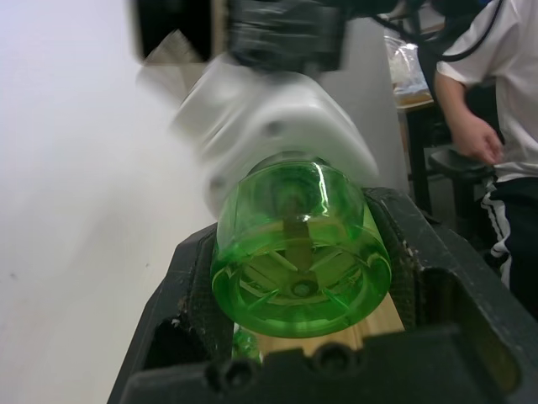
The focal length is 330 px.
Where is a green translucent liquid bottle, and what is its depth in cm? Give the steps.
Position in the image: (301, 267)
Endpoints: (259, 170), (324, 333)
Size in pixels = √((324 − 259)² + (333 − 170)²) = 175 px
True size ≈ 4.6 cm
Depth = focal length × true size / size in pixels = 330 × 4.6 / 175 = 8.7 cm
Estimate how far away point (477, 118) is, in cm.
91.3
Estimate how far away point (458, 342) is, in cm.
5.6
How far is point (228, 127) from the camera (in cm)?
9.9
